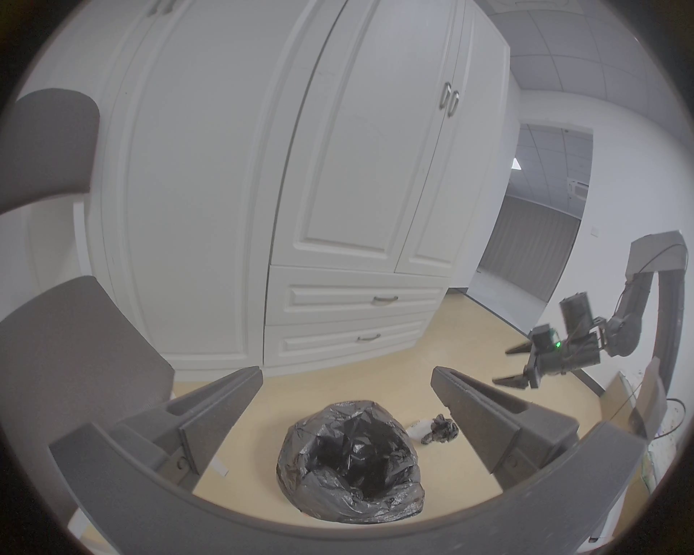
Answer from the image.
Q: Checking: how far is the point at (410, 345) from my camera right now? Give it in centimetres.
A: Its depth is about 95.7 centimetres.
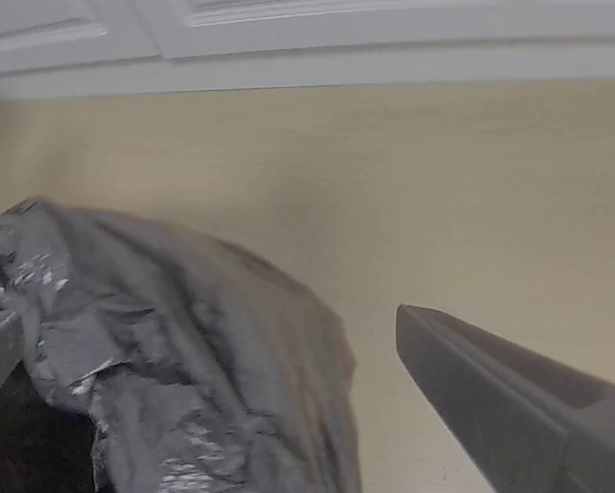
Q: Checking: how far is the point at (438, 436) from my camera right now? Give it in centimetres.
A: Its depth is about 35.2 centimetres.
